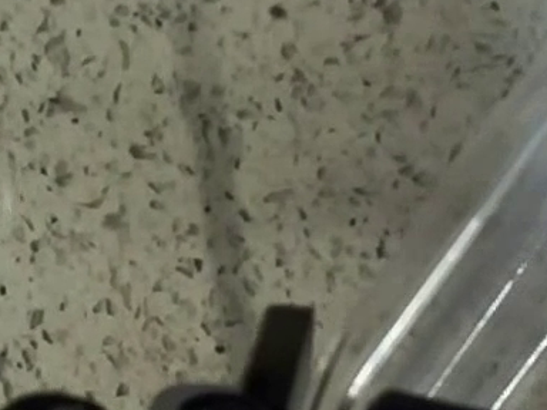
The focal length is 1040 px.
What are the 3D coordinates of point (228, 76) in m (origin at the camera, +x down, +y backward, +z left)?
(-0.031, -0.252, 0.011)

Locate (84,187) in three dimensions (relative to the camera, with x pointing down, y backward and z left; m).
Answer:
(-0.004, -0.251, 0.046)

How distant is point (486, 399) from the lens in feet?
0.510

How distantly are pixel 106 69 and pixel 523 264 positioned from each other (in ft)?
0.352

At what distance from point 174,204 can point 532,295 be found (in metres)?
0.081

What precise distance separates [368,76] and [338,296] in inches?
2.03

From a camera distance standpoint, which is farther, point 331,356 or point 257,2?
point 257,2

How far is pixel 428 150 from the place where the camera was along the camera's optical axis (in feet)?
0.794

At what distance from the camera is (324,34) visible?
251 millimetres

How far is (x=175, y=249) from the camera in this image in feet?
0.803

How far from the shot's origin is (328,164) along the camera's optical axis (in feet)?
0.802

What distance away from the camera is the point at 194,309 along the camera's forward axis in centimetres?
24.1

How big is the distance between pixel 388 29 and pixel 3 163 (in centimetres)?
9.7

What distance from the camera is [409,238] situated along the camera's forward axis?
9.38 inches

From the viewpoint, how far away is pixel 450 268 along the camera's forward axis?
235 millimetres

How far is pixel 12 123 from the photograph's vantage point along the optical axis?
0.845 ft

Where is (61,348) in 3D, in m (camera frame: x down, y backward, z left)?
(0.034, -0.243, 0.050)

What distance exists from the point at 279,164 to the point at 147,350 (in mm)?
53
